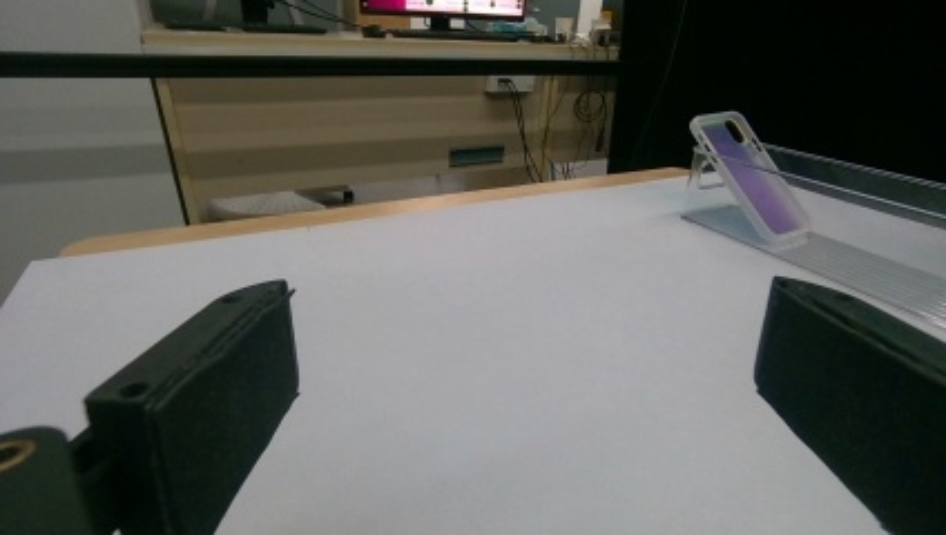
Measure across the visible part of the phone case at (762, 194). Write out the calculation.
Physical span ≈ 15.3 cm
Opposite edges: (710, 115), (794, 241)
Span in the image = √((794 − 710)² + (241 − 115)²) = 151 px
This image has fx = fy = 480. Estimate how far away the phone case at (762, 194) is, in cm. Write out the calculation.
Depth = focal length × physical span ÷ span in the image = 480 × 15.3 ÷ 151 = 48.6 cm
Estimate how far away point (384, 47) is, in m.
1.357
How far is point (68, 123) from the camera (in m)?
1.093
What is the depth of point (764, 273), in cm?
39.5
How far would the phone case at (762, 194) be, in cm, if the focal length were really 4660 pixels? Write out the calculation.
Depth = focal length × physical span ÷ span in the image = 4660 × 15.3 ÷ 151 = 472.2 cm
